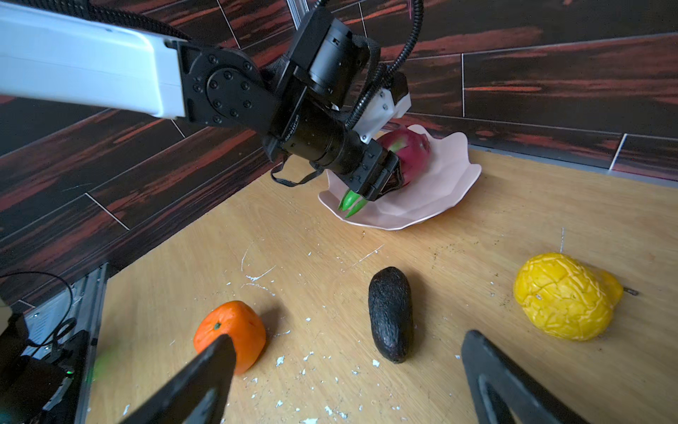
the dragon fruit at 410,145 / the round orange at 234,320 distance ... 32.6 cm
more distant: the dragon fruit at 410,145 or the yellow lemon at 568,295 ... the dragon fruit
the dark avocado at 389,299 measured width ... 4.3 cm
